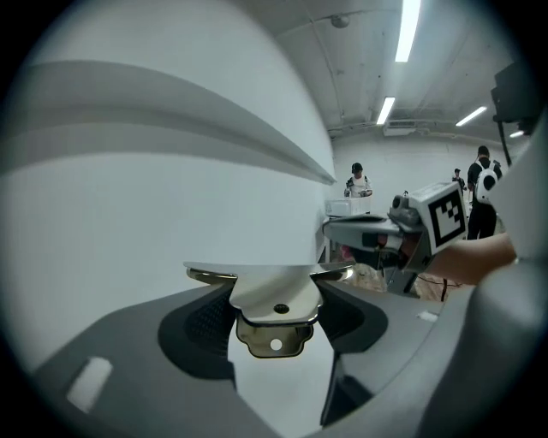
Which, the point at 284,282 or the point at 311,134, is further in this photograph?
the point at 311,134

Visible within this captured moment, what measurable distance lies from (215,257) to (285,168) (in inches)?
31.62

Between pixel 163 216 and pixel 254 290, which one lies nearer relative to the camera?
pixel 254 290

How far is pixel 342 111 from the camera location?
211.7 cm

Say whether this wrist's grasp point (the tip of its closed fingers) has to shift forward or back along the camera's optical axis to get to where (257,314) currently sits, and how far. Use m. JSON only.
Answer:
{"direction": "back", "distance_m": 0.036}

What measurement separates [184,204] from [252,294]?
1.271ft

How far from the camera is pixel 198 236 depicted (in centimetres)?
39.2

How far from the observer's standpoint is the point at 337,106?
79.96 inches

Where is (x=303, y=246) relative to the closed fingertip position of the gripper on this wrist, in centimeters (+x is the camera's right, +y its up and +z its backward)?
(29.2, -23.8, -117.0)

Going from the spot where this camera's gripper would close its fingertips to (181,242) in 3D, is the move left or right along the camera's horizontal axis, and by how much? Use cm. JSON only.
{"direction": "left", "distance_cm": 29.2}

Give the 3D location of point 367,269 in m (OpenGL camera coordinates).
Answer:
(1.251, -0.691, -1.437)

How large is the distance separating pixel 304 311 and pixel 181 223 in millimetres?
408

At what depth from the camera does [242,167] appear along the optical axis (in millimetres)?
573

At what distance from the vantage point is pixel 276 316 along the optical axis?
73 mm

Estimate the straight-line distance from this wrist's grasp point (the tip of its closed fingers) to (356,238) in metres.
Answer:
0.113

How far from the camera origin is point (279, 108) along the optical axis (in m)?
0.566

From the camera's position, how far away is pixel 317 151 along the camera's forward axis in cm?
130.9

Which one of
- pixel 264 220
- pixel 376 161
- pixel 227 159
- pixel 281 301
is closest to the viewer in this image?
pixel 281 301

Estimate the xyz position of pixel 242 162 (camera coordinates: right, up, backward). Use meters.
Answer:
(-0.148, 0.263, -0.573)

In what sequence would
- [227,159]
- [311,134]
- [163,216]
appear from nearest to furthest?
[163,216] < [227,159] < [311,134]

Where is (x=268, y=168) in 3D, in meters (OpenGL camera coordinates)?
(-0.035, 0.309, -0.759)

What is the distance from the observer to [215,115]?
0.357 m

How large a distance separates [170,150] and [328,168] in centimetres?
220.7

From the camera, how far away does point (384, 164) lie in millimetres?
2865

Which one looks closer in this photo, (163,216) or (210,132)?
(163,216)

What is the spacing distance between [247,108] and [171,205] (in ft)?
1.324

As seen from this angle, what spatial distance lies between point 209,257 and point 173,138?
0.419 metres
